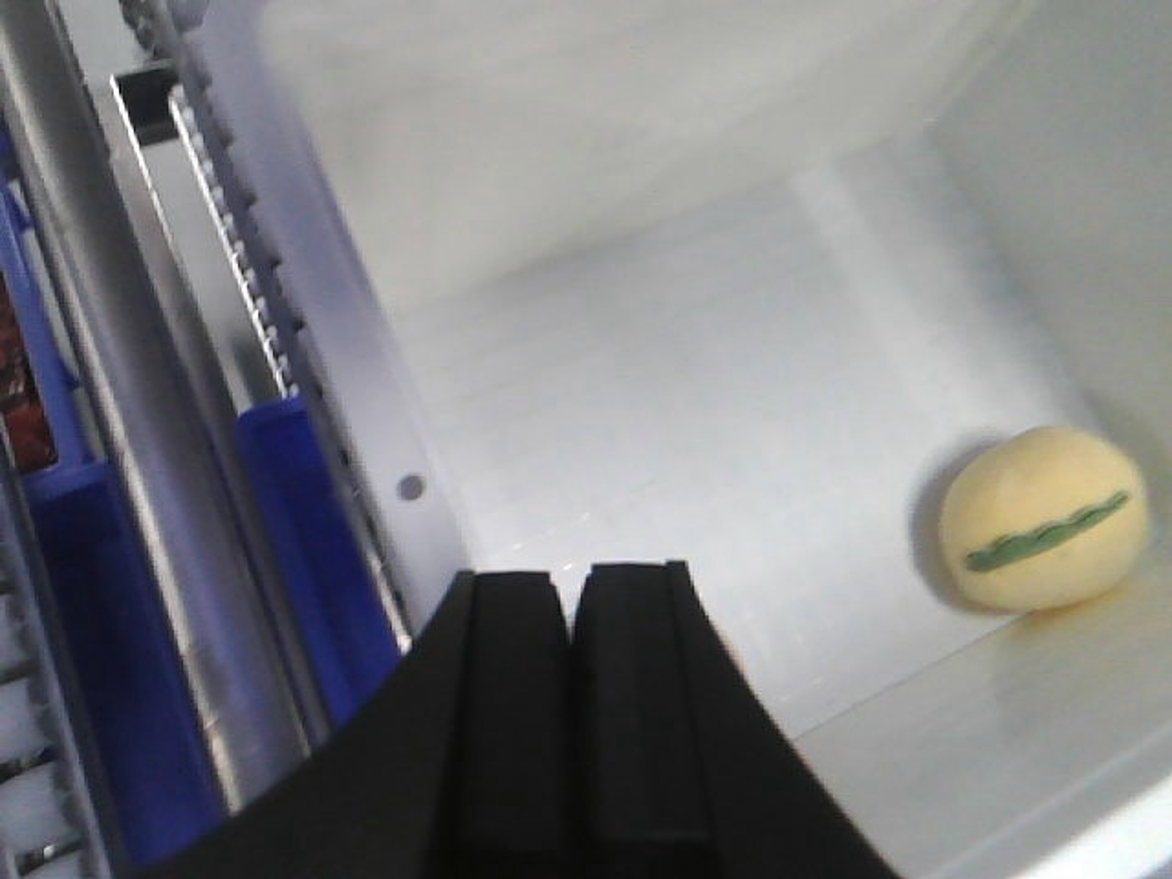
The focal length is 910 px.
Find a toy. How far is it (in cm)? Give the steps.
Pixel: (1042, 519)
Edges: (1024, 433), (1059, 609)
Size in pixels = √((1059 - 1024)² + (609 - 433)²) = 179 px
Real size ≈ 7.7 cm
Depth = focal length · real size / size in pixels = 910 · 7.7 / 179 = 39.1 cm
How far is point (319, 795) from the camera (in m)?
0.07
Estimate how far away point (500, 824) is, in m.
0.07
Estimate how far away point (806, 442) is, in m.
0.45
